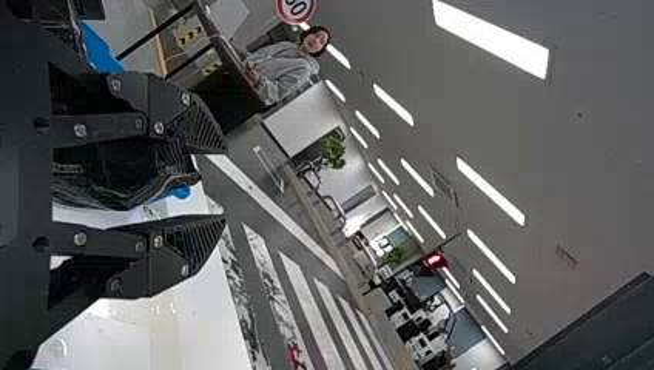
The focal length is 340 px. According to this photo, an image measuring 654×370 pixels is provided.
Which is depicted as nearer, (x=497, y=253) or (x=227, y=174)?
(x=227, y=174)

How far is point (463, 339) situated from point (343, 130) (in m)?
6.647

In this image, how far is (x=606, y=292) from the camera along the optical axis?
11.289ft

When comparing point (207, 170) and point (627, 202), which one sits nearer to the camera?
point (627, 202)

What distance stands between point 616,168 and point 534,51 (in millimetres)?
1017

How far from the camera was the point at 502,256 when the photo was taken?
562.3 centimetres

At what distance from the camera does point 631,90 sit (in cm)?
191.5

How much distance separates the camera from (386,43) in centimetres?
458.1

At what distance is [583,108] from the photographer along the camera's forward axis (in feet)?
7.531

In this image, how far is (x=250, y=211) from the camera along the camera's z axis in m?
3.969

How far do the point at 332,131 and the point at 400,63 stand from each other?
375.6cm

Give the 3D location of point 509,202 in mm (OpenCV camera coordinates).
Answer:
(2219, 241, 4169)

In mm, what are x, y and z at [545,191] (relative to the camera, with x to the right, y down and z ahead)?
(2138, 85, 3339)

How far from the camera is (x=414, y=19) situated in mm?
3619

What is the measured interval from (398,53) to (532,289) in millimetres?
4206

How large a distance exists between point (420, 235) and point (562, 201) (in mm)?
4656

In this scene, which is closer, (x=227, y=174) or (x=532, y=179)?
(x=532, y=179)

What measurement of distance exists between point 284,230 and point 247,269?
6.987ft

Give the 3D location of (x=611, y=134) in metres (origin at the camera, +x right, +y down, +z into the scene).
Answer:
(1.869, -0.326, 2.221)

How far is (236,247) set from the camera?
2.903 m

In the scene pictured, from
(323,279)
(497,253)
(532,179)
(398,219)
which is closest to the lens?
(532,179)

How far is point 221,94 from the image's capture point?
6.643 feet

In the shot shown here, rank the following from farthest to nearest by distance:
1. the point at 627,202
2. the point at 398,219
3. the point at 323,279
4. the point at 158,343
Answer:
the point at 398,219, the point at 323,279, the point at 627,202, the point at 158,343
